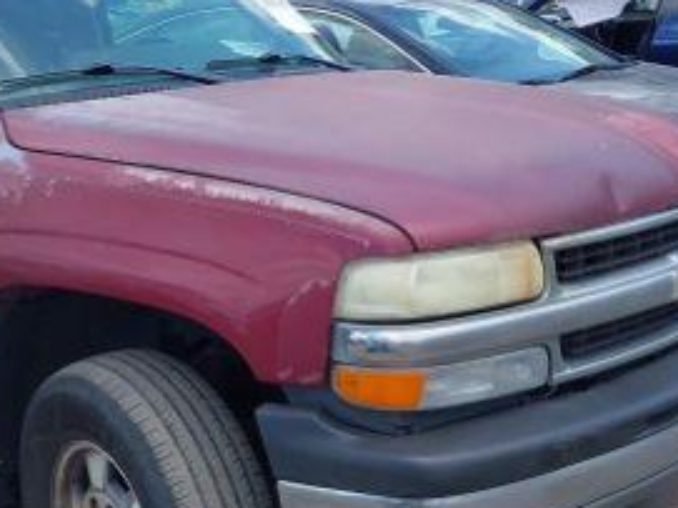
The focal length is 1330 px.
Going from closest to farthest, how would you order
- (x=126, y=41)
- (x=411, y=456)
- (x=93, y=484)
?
(x=411, y=456), (x=93, y=484), (x=126, y=41)

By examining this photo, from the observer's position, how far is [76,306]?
3171 mm

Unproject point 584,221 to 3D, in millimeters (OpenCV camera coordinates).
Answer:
(493, -66, 2792)

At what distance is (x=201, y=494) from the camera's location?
2705 millimetres

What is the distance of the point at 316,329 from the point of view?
8.38ft

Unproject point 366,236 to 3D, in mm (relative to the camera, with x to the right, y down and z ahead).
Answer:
(49, -33, 2529)

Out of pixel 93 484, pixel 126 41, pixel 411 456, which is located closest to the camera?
pixel 411 456

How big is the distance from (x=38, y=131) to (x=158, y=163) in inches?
15.6

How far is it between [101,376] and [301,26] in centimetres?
168

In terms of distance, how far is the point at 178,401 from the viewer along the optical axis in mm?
2798

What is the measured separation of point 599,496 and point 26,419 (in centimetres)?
129

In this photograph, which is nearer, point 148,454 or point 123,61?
point 148,454

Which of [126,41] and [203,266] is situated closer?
[203,266]

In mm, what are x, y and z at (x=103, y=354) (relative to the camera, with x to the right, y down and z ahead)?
(-551, 235, 3077)

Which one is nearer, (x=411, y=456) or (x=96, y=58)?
(x=411, y=456)

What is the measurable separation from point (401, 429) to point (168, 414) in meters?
0.51

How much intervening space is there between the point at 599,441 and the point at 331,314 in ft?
2.02

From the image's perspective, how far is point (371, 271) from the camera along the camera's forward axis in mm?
2528

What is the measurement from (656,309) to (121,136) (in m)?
1.24

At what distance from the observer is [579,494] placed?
2.71m

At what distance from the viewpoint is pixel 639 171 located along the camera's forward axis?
301cm

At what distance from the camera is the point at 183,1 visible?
3.84 meters

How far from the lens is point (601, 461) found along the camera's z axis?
2.74 m
